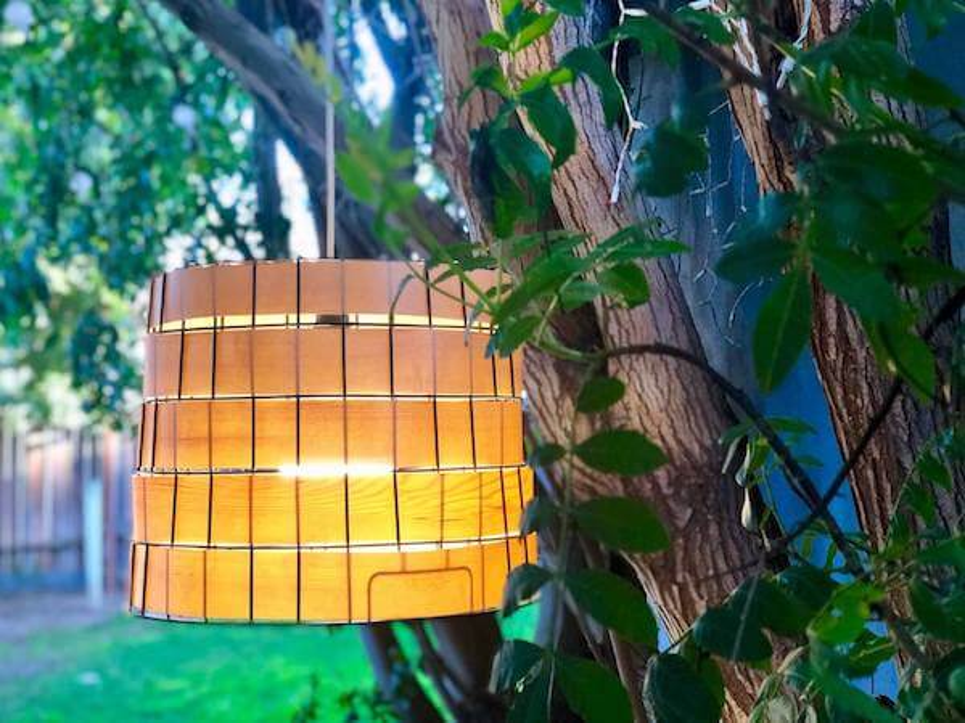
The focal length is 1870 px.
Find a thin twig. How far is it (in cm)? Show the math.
Location: (877, 420)
Edges: (787, 542), (964, 288)
Size in pixels = √((964 - 787)² + (542 - 288)²) = 310 px
Real size ≈ 21.9 cm
Depth = focal length × real size / size in pixels = 1870 × 21.9 / 310 = 132.1 cm
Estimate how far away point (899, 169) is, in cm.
118.5
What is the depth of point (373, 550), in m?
1.951
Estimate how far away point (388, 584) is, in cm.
194.7
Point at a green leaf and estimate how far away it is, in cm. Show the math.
Location: (782, 328)
Edges: (764, 389), (800, 269)
Size in pixels = √((800 - 764)² + (389 - 269)²) = 125 px
Real size ≈ 8.2 cm
Depth = focal length × real size / size in pixels = 1870 × 8.2 / 125 = 122.7 cm
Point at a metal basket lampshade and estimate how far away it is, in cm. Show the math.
Location: (324, 447)
Edges: (140, 431), (529, 469)
Size in pixels = √((529 - 140)² + (469 - 431)²) = 391 px
Real size ≈ 41.4 cm
Depth = focal length × real size / size in pixels = 1870 × 41.4 / 391 = 198.0 cm
